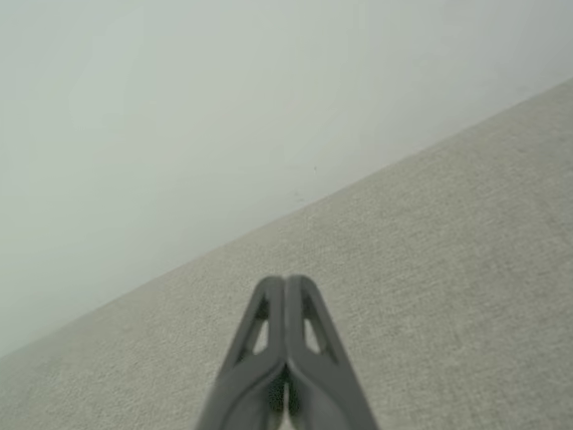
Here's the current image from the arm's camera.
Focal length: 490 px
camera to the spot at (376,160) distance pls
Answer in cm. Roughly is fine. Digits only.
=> 61
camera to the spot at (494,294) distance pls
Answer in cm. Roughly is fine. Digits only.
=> 24
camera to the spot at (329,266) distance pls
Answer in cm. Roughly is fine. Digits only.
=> 34
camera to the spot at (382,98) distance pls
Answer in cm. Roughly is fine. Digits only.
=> 57
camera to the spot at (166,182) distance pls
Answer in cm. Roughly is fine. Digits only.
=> 64
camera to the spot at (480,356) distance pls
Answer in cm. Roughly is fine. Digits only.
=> 22
